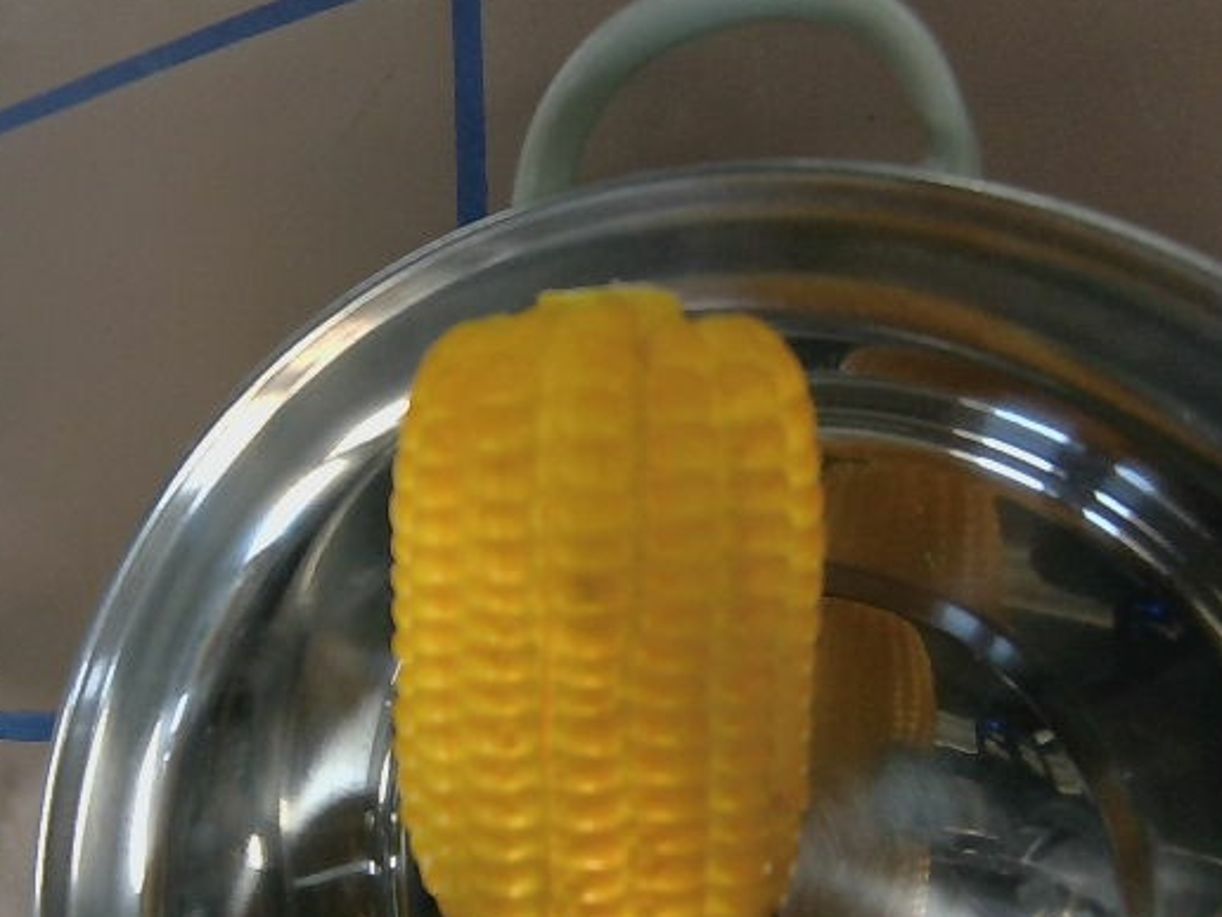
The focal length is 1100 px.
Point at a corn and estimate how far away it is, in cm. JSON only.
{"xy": [607, 503], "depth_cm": 10.6}
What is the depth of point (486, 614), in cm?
11.1
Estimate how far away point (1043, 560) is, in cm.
18.6
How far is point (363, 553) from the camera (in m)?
0.22
